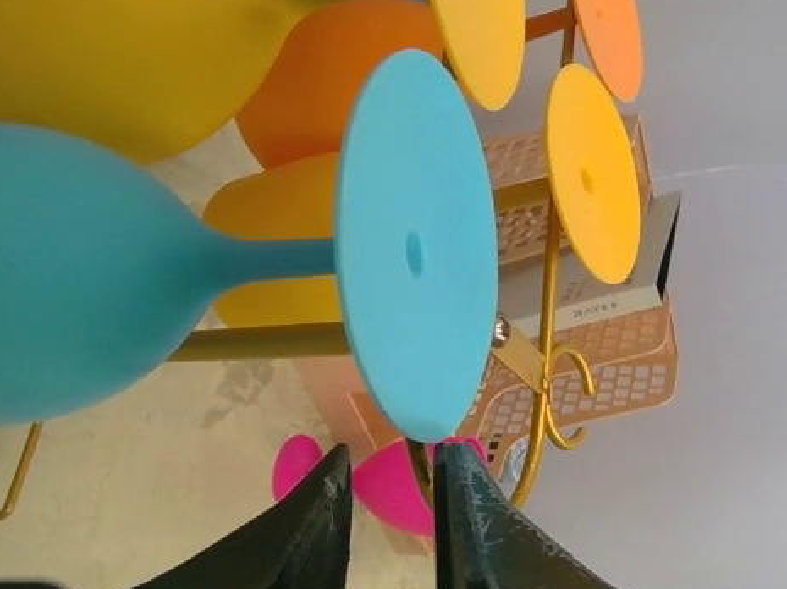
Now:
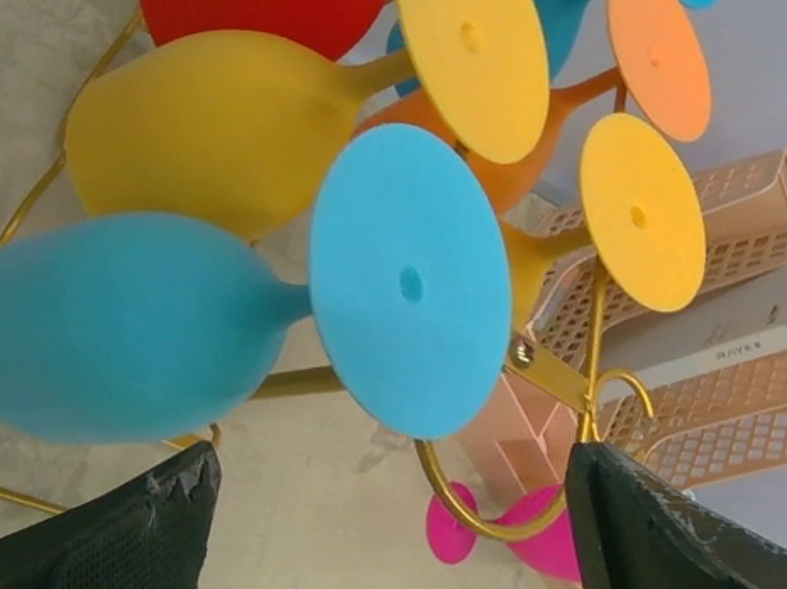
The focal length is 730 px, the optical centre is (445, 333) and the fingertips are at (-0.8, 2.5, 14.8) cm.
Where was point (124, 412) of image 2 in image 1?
out of view
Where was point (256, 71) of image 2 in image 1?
out of view
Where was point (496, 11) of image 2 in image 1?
out of view
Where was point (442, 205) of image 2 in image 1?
[448, 158]
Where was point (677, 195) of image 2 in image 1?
[619, 159]
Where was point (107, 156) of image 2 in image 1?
out of view
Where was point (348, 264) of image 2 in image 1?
[364, 223]
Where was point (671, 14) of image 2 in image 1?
out of view
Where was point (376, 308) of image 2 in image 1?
[387, 280]
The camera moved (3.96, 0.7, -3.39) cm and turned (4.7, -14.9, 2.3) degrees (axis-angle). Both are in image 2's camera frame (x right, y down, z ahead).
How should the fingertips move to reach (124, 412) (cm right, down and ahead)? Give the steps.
Match in image 1: out of view, so can't triangulate
Depth ≈ 21.3 cm
Right of the camera = (x - centre x) × depth / focal length = (124 - 445) × 21.3 / 730 = -9.4 cm
Down from the camera = (y - centre y) × depth / focal length = (412 - 333) × 21.3 / 730 = 2.3 cm
Offset = (right, down, depth) - fingertips = (-9.4, 2.3, 21.3) - (-0.8, 2.5, 14.8) = (-8.6, -0.2, 6.5) cm
Between the fingers? no
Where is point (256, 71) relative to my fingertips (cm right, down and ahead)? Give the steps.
Match in image 1: out of view, so can't triangulate
Depth ≈ 24.1 cm
Right of the camera = (x - centre x) × depth / focal length = (256 - 445) × 24.1 / 730 = -6.2 cm
Down from the camera = (y - centre y) × depth / focal length = (71 - 333) × 24.1 / 730 = -8.6 cm
Offset = (right, down, depth) - fingertips = (-6.2, -8.6, 24.1) - (-0.8, 2.5, 14.8) = (-5.4, -11.1, 9.3) cm
Between the fingers? no
